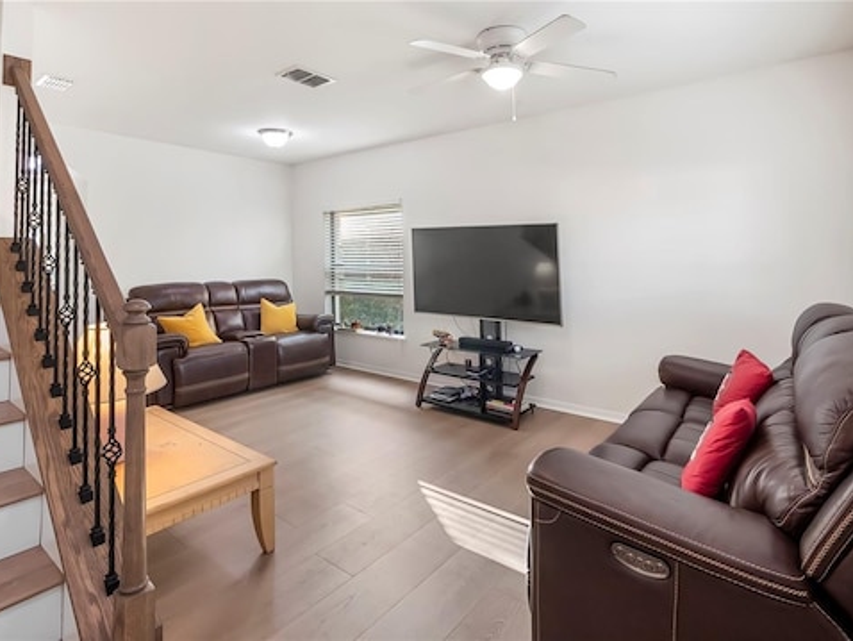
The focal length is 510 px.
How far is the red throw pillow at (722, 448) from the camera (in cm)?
157.2
